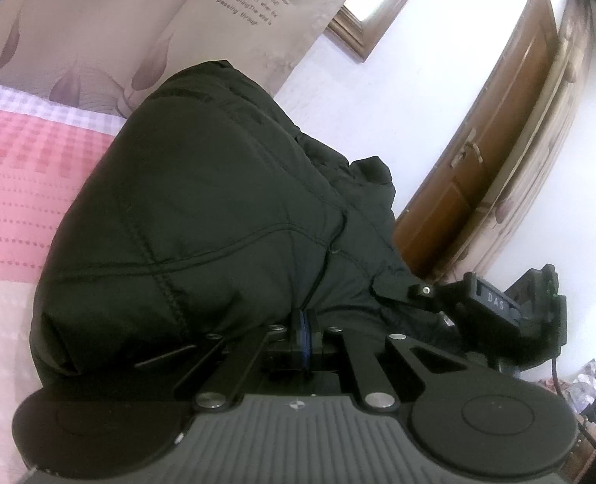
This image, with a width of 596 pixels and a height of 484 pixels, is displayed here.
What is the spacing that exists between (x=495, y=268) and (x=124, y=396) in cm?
174.1

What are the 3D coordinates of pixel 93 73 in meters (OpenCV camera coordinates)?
(-0.311, -0.259, 0.296)

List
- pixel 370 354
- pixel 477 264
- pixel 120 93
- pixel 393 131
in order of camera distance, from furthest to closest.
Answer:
pixel 477 264
pixel 393 131
pixel 120 93
pixel 370 354

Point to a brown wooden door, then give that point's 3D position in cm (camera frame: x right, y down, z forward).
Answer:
(481,165), at (77.6, -32.8, 99.8)

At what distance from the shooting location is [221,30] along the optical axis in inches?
13.07

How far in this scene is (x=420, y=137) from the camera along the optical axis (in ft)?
2.446

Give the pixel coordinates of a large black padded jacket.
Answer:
(207, 207)

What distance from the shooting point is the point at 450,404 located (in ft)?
0.169

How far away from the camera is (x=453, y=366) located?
7.2 cm

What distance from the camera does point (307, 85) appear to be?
0.499 meters

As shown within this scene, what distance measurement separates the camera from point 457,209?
1107mm

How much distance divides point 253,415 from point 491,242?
1.441 m

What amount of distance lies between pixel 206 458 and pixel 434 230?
121.7 cm

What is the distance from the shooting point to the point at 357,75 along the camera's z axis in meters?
0.532

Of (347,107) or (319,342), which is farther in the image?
(347,107)

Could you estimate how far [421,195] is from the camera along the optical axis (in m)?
0.913

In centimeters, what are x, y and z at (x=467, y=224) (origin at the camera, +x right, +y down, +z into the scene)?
(78.9, -8.2, 116.3)

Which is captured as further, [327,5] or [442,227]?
[442,227]

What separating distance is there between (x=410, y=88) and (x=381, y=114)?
0.386 feet
